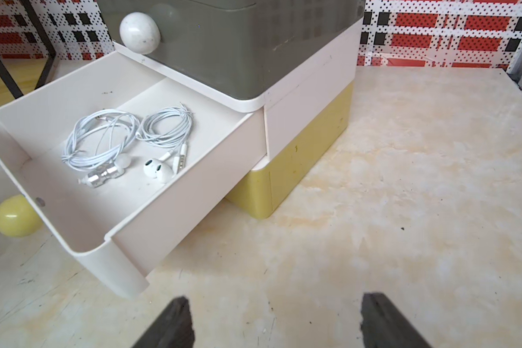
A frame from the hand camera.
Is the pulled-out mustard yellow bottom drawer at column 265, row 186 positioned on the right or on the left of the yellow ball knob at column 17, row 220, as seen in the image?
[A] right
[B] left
A
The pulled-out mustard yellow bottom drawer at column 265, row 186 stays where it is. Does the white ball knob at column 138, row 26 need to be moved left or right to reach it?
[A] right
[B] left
A
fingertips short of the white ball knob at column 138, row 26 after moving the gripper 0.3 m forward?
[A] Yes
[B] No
B
